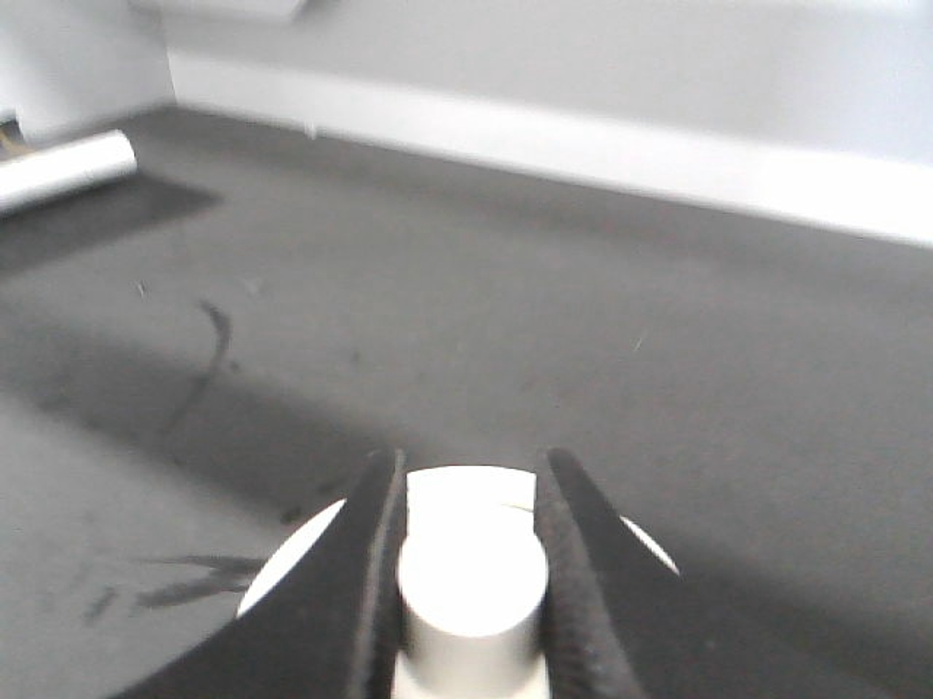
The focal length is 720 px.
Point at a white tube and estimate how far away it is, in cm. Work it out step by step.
Location: (40, 175)
Edge pixels: (56, 146), (69, 191)
Span in the image = sqrt((69 - 56)**2 + (191 - 146)**2) = 47 px
Actual span ~ 4.3 cm
Distance from the camera = focal length * actual span / span in the image = 720 * 4.3 / 47 = 65.9 cm
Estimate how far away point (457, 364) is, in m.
0.48
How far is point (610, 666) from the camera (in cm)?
6.3
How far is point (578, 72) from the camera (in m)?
0.75
